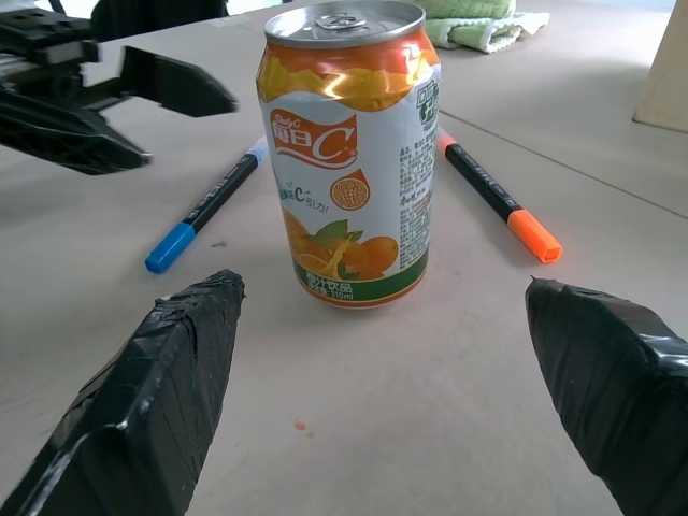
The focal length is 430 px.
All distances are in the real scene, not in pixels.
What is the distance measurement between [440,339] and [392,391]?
0.029 m

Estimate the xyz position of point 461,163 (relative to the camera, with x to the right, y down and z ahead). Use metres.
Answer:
(0.072, -0.055, 0.249)

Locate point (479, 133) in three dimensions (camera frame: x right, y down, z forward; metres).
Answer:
(0.096, -0.084, 0.286)

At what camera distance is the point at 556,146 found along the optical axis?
0.266 meters

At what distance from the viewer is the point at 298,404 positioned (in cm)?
14.9

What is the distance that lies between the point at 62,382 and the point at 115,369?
0.444ft

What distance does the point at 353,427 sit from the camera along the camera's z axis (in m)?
0.141

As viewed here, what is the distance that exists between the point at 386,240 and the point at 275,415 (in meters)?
0.073

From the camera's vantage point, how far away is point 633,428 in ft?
0.208

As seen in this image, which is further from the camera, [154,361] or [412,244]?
[412,244]

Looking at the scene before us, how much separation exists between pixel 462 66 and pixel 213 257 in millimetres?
309

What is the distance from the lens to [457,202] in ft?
0.753

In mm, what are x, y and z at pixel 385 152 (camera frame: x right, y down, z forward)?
(14, -33, 132)

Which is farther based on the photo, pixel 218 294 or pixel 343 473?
pixel 343 473

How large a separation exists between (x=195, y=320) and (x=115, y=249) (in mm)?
180

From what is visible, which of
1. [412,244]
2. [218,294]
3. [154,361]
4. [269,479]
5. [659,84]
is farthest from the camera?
[659,84]

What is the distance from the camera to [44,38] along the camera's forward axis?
0.192m

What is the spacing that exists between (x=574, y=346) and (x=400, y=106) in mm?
81

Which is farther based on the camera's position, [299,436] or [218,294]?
[299,436]

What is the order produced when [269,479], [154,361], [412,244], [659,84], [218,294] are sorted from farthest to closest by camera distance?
[659,84] → [412,244] → [269,479] → [218,294] → [154,361]

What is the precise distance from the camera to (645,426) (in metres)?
0.061

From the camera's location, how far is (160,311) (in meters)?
0.072

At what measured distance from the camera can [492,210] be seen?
22.3cm
